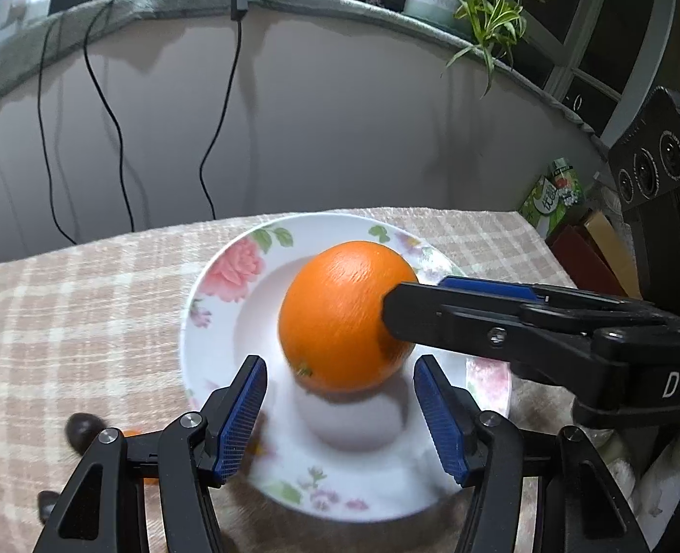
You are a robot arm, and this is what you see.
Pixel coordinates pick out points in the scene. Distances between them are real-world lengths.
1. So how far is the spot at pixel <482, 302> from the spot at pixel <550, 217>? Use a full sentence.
The 3D distance between the spot at pixel <482, 302> and the spot at pixel <550, 217> comes to 0.744 meters.
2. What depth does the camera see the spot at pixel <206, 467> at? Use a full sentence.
By my estimate, the spot at pixel <206, 467> is 0.059 meters from the camera.
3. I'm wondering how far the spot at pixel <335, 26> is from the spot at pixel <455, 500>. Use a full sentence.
The spot at pixel <455, 500> and the spot at pixel <335, 26> are 0.440 meters apart.
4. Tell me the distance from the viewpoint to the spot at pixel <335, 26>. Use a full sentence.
The spot at pixel <335, 26> appears at a camera distance of 0.259 meters.
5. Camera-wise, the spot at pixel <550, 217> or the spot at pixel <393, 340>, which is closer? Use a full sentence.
Out of the spot at pixel <550, 217> and the spot at pixel <393, 340>, closest to the camera is the spot at pixel <393, 340>.
